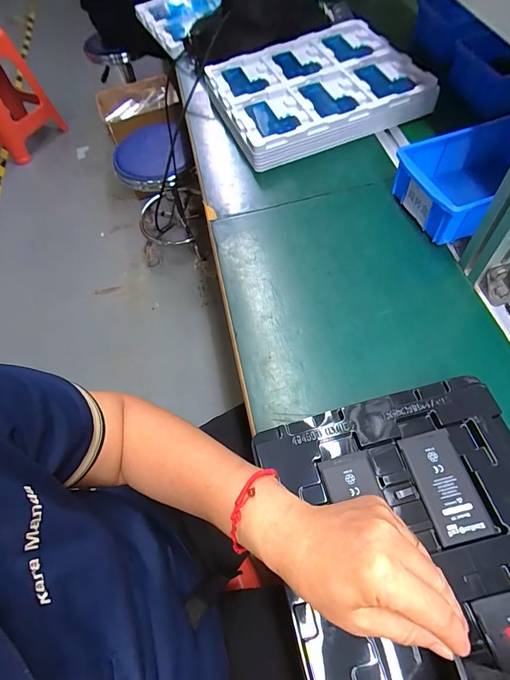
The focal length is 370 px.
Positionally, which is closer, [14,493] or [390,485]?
[14,493]

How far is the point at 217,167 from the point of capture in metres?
0.62

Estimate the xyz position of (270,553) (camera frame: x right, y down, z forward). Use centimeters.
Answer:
(1.1, 14.9, 24.9)

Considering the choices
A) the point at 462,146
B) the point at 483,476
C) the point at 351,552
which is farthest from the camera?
the point at 462,146

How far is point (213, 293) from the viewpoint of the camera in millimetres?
1392

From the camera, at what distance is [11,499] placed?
0.707 feet

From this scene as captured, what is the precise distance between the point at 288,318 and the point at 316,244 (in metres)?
0.12

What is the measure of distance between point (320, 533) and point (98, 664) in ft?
0.52

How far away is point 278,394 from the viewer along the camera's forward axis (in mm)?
408

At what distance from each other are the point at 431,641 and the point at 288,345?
0.29 metres

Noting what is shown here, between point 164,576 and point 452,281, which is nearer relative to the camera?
point 164,576

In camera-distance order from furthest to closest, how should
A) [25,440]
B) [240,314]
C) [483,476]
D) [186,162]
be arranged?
1. [186,162]
2. [240,314]
3. [483,476]
4. [25,440]

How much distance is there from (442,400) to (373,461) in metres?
0.09

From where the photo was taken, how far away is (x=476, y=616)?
10.08 inches

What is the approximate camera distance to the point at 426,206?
1.605ft

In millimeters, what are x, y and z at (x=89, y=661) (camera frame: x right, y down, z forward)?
(-100, 194, 210)

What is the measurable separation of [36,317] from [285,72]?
5.101 ft

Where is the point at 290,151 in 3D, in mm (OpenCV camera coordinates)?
(56, -297, 597)

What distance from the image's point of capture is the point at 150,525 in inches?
14.63

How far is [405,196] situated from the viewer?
51.5 cm

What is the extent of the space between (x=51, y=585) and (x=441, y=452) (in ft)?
1.00

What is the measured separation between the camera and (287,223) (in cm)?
54.2

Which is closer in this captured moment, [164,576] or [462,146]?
[164,576]
